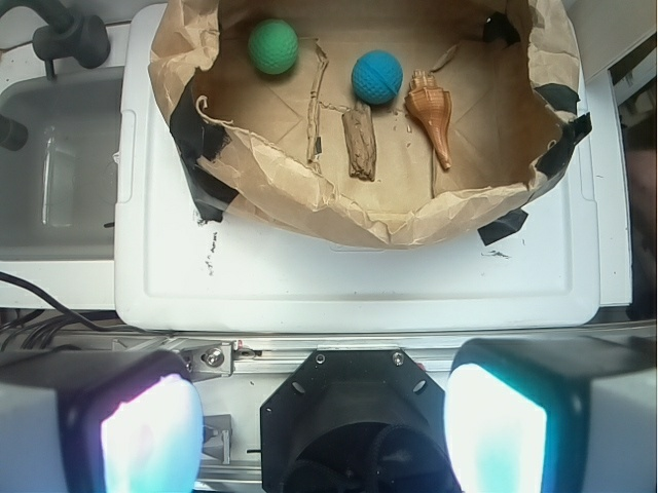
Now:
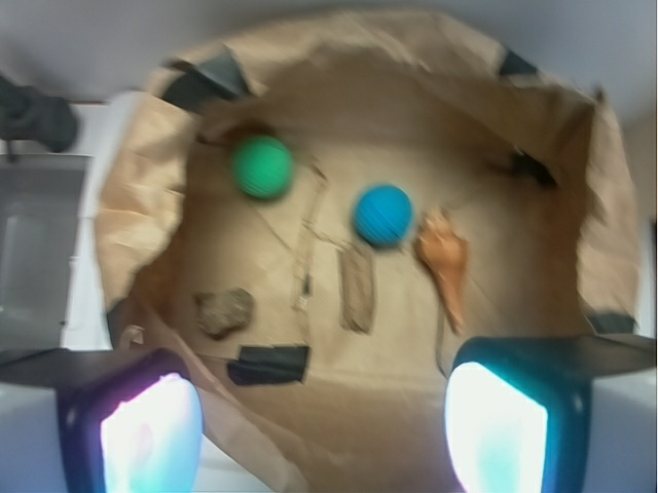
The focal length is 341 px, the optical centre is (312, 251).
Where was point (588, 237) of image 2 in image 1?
[532, 39]
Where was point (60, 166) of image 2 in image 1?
[98, 78]
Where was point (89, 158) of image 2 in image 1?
[123, 67]
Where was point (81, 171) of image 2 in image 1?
[117, 77]
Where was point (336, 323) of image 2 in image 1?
[345, 173]
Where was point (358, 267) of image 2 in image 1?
[359, 122]
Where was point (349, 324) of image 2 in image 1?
[355, 171]
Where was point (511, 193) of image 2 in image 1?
[485, 57]
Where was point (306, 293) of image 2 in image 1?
[318, 151]
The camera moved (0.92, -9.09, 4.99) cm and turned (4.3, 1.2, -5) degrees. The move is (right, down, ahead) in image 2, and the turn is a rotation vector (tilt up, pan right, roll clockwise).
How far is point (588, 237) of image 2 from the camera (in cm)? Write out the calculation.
In image 1: (532, 39)
Lens distortion: too large to triangulate
Depth by eye ≈ 14.4 cm
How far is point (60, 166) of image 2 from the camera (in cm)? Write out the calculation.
In image 1: (98, 78)
Lens distortion: too large to triangulate
Depth by eye ≈ 26.2 cm
